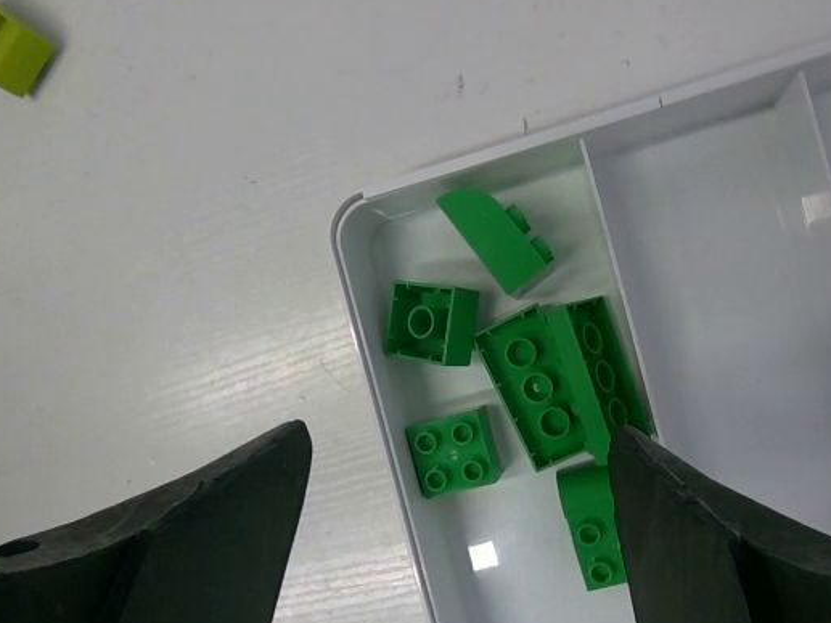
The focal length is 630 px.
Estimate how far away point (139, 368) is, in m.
0.31
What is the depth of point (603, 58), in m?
0.27
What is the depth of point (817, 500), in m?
0.26
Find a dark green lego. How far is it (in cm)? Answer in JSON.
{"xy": [454, 448], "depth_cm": 26.1}
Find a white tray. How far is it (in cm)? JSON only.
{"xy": [772, 219], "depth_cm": 25.5}
